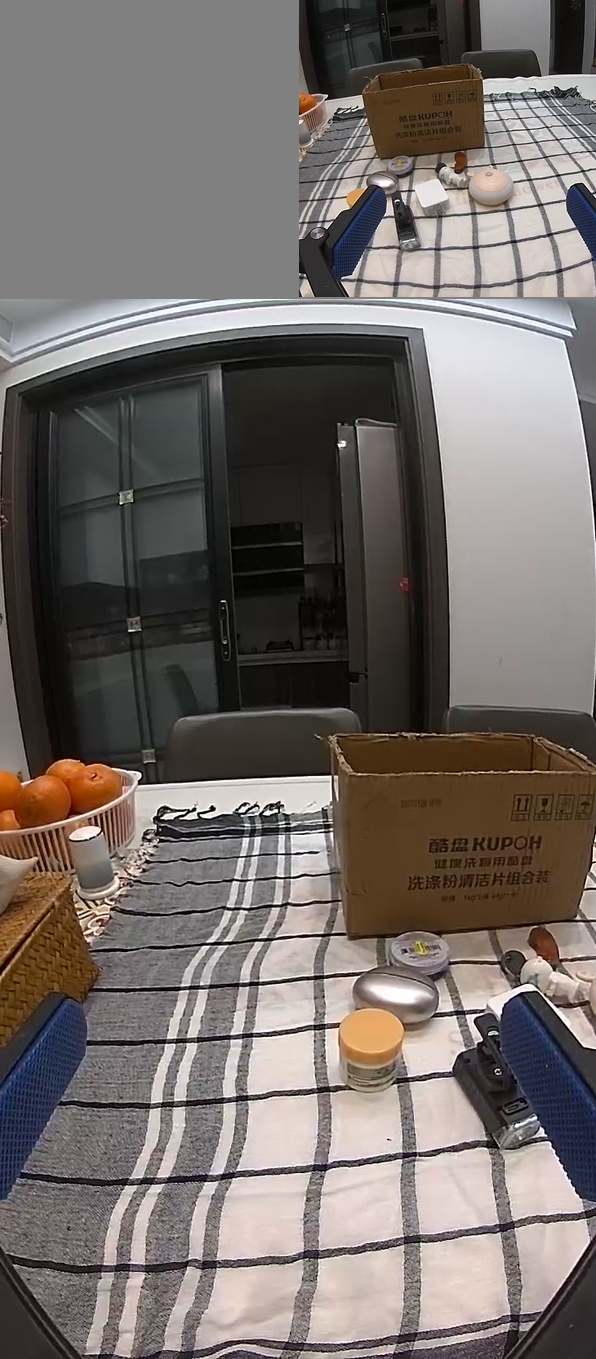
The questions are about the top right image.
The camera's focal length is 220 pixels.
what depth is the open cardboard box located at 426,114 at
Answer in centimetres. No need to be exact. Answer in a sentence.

Looking through the camera, the open cardboard box located at 426,114 is about 40 cm away.

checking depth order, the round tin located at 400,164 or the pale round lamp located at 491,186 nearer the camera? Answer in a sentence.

Between the round tin located at 400,164 and the pale round lamp located at 491,186, the one closer to the camera is the pale round lamp.

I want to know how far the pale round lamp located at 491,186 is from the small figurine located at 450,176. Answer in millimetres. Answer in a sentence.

The small figurine located at 450,176 lies at a distance from the pale round lamp located at 491,186 of about 77 mm.

